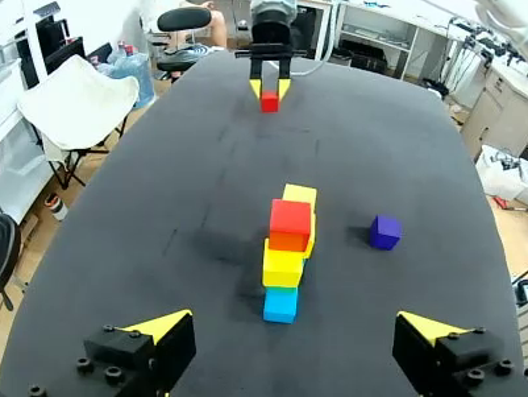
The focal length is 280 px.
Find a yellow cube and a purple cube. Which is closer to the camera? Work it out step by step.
Yellow cube: pixel (282, 264), depth ~ 21.6 cm
Purple cube: pixel (383, 235), depth ~ 32.4 cm
Depths: 21.6 < 32.4
Closer: yellow cube
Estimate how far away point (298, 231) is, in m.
0.205
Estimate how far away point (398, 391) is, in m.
0.235
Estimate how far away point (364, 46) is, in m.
2.336
